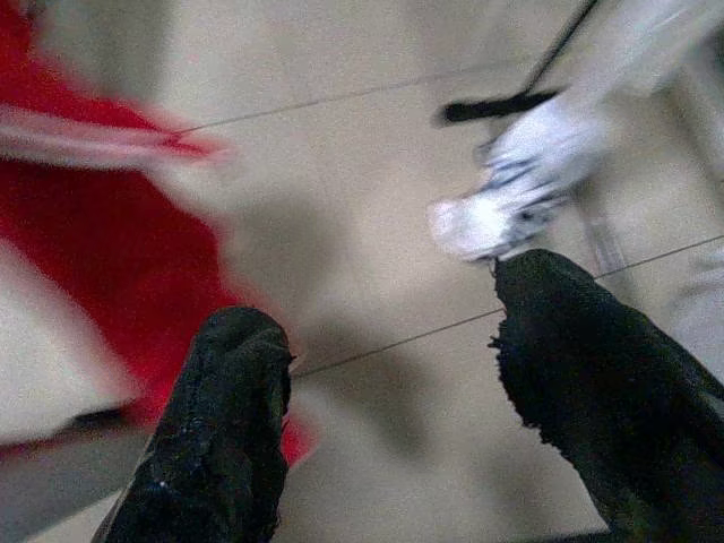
[request] Quick one: point (539, 399) or point (359, 258), which is farther out from the camera?
[reply] Point (359, 258), I'd say.
[request] I'm trying to tell which is farther from the camera, point (354, 227) or point (575, 317).
[reply] Looks like point (354, 227).
[request] distance camera point (566, 348)
Give it in centimetres.
[reply] Close to 7.4cm.
[request] I'd like the distance from the camera to point (620, 334). Give it in centimetres.
[reply] Estimated at 6.8cm.
[request] camera to point (660, 360) distance pls
Give it in centimetres.
[reply] 6.4cm from the camera.
[request] What distance is there between point (354, 227) and point (359, 258) (centimetres)?
[reply] Roughly 6.3cm.
